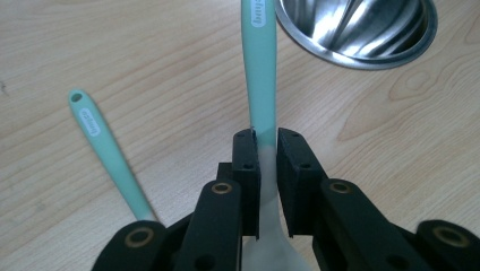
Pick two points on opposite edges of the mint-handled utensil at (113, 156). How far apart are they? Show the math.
Real size ≈ 1.3 cm
Edges: (102, 162), (121, 152)
Apparent size = √((121 − 102)² + (162 − 152)²) = 21 px
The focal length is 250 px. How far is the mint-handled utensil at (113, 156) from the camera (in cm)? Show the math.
Distance = focal length × real size / apparent size = 250 × 1.3 / 21 = 15.5 cm
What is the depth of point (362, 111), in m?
0.183
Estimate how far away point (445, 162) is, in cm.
16.9
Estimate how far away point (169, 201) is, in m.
0.155
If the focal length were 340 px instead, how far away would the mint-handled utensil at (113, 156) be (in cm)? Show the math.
Distance = focal length × real size / apparent size = 340 × 1.3 / 21 = 21.0 cm
